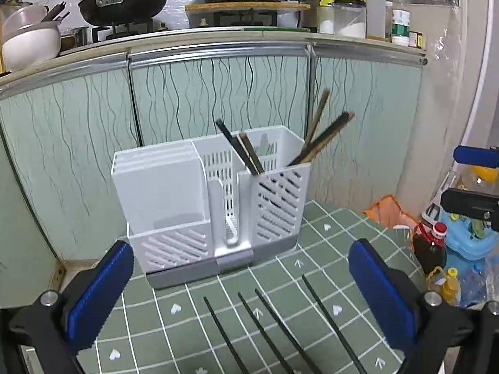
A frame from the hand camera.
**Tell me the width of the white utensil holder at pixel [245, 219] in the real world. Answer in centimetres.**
23.7

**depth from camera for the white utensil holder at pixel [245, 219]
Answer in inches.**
13.3

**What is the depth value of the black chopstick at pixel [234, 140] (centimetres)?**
23.7

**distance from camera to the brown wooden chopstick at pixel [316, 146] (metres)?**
0.308

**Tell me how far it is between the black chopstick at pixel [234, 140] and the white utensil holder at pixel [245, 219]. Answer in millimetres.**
137

